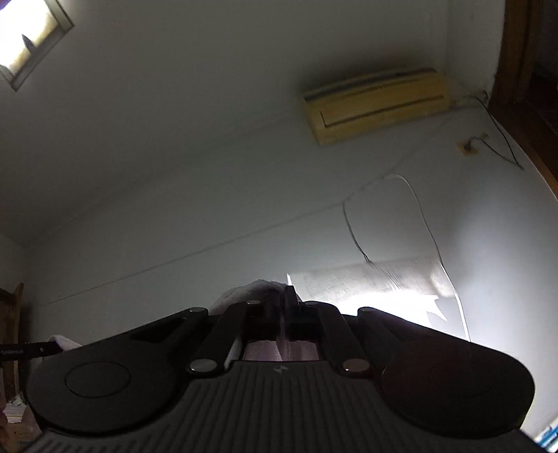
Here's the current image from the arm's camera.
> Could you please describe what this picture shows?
A tilted view of a room with pale walls, a yellowed unit mounted high up, cables hanging on the wall, and the dark gripper in the foreground.
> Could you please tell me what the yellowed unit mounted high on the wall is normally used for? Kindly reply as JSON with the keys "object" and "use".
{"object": "air conditioner", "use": "cooling the air in a room"}
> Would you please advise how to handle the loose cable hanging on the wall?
Gently, without pulling on it.
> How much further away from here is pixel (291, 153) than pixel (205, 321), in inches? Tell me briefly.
Around 41.8 inches deeper.
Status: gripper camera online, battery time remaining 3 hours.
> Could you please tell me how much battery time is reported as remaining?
3 hours
